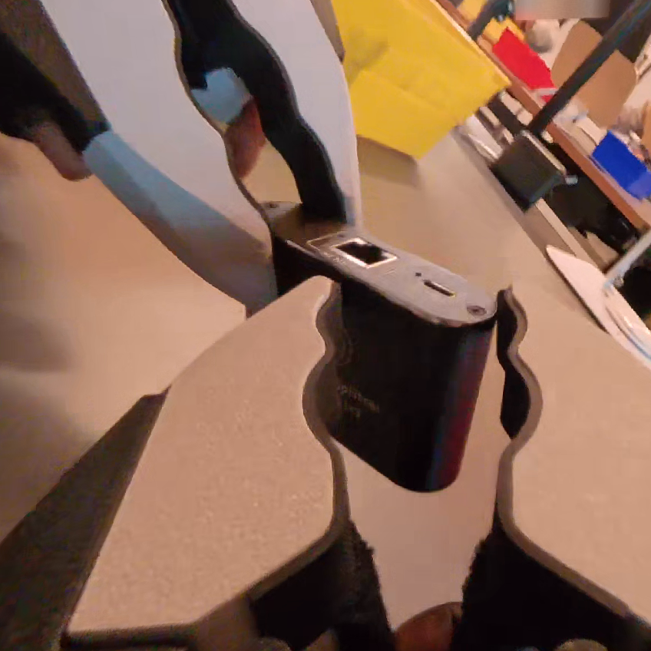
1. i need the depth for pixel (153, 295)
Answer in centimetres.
23.1 centimeters
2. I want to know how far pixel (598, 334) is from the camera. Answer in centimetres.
10.2 centimeters
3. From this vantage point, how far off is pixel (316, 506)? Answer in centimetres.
7.7 centimeters
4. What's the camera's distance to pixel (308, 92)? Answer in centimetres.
16.9 centimeters
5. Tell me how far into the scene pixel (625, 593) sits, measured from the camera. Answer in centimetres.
6.2 centimeters
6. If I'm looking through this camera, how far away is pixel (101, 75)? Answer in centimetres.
13.9 centimeters
